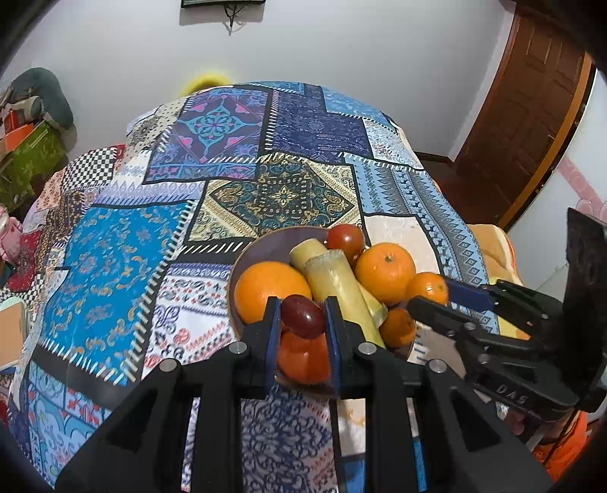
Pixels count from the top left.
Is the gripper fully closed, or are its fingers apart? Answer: The gripper is partly open, with its fingers apart around a small fruit.
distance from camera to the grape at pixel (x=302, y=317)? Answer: The camera is 108mm from the grape at pixel (x=302, y=317).
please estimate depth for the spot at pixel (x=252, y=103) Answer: Roughly 402mm from the viewpoint.
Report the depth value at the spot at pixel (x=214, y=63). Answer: I'd say 850mm.
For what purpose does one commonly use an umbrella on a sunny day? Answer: It is commonly used to provide shade from the sun.
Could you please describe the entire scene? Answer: A dark gripper holds a small reddish-purple fruit above a bowl containing orange, red and pale yellow-green produce. The bowl rests on a colourful cloth with a patchwork design, largely in blue tones. In the background there are a pale wall, a brown door on the right and a cluster of assorted items on the left.
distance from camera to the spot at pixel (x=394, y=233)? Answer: Maybe 314mm.
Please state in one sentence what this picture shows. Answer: The picture shows a black robotic gripper positioned over a bowl of assorted fruit on a patchwork-patterned cloth.
